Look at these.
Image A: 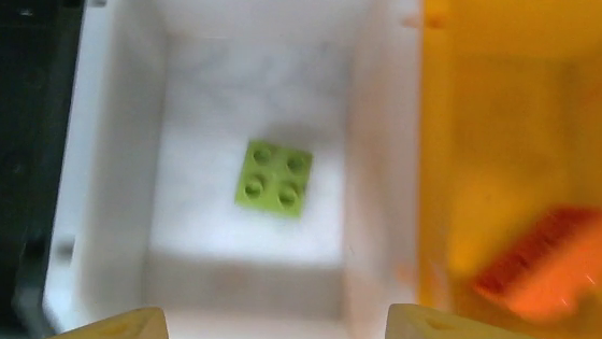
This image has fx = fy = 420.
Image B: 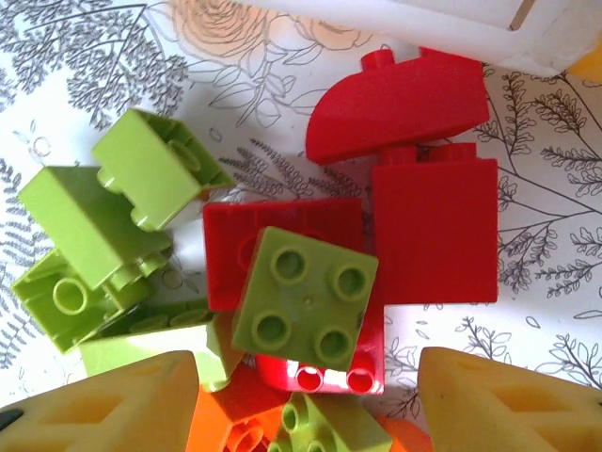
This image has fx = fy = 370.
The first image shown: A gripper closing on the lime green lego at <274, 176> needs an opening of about 31 mm.
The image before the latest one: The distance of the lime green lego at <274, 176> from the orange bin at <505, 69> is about 140 mm.
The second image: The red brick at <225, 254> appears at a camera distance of 112 mm.
